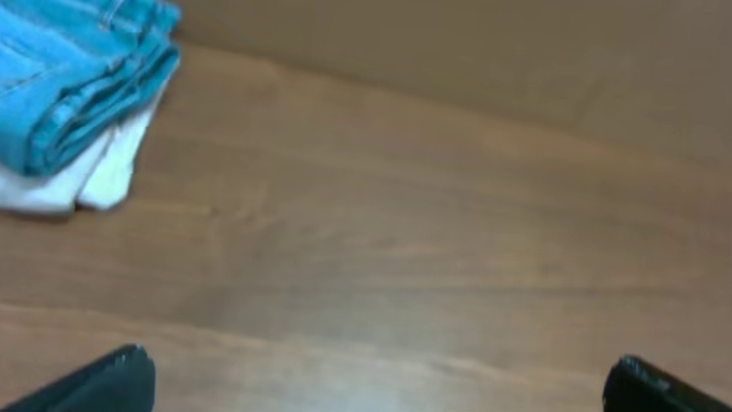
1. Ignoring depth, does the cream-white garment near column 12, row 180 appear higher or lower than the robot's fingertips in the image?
The cream-white garment near column 12, row 180 is higher in the image.
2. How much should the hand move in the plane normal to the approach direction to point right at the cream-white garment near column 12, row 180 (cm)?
Move 29.7 cm left and 7.6 cm down.
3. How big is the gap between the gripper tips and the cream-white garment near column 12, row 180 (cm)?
That's about 41.3 cm.
